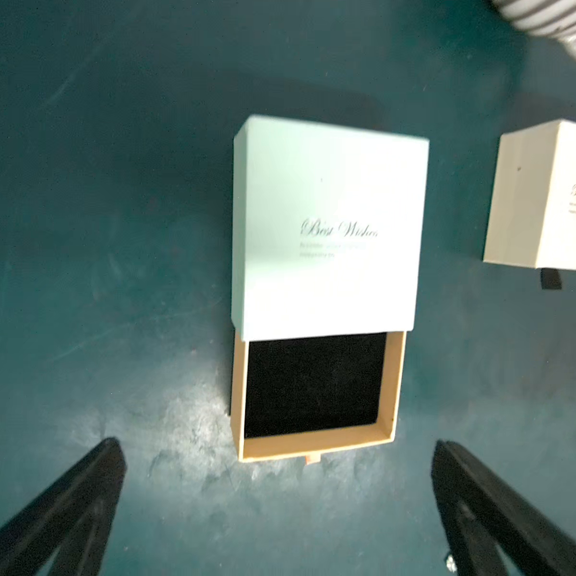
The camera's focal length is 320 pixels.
- State the up/down offset of the white ribbed mug near [567, 25] from the gripper's pointing line in the gripper's own frame.
- up 125 millimetres
- Give me the side offset to the white ribbed mug near [567, 25], measured from the fingertips.
- right 153 millimetres
- Tell me whether the jaws would still fall short of the white ribbed mug near [567, 25] once pushed 120 millimetres along their axis.
- yes
